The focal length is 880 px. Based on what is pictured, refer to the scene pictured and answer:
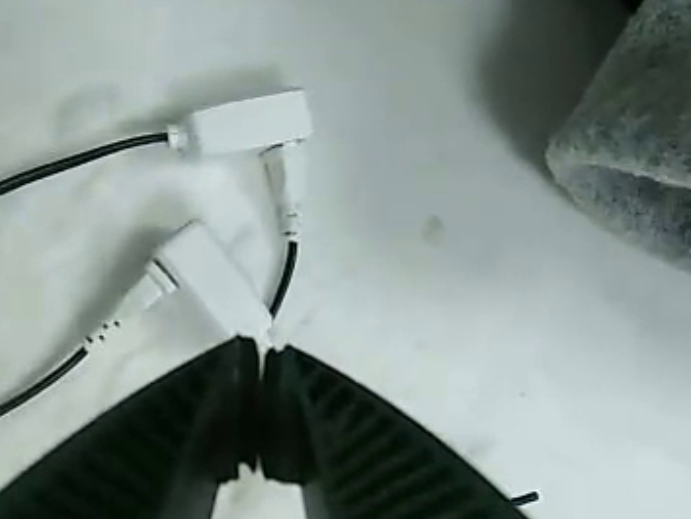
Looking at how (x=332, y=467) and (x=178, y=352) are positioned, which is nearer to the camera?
(x=332, y=467)

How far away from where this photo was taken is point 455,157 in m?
0.384

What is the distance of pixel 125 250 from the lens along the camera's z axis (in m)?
0.336

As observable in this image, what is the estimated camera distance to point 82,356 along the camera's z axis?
321 mm

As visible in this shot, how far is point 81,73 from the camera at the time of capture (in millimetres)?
348

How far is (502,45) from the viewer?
402 mm

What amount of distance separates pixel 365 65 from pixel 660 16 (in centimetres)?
12.3

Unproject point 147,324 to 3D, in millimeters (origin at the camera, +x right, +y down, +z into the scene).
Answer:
(-75, 25, 333)

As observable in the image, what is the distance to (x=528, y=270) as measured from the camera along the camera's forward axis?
384 mm

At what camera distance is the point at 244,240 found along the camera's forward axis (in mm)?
349

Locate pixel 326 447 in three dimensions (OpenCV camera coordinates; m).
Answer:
(-0.002, 0.023, 0.108)

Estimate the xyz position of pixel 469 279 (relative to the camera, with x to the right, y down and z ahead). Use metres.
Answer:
(0.051, 0.008, 0.375)

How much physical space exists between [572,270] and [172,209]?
0.174m

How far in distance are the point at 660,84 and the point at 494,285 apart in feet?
0.367

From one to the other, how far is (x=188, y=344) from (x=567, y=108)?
0.655ft

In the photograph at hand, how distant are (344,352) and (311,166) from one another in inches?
3.03

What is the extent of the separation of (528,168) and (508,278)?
0.050 meters

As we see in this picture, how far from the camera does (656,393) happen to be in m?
0.392

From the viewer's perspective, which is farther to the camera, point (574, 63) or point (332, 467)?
point (574, 63)

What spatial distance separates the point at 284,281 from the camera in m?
0.347

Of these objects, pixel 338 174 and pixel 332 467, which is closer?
pixel 332 467
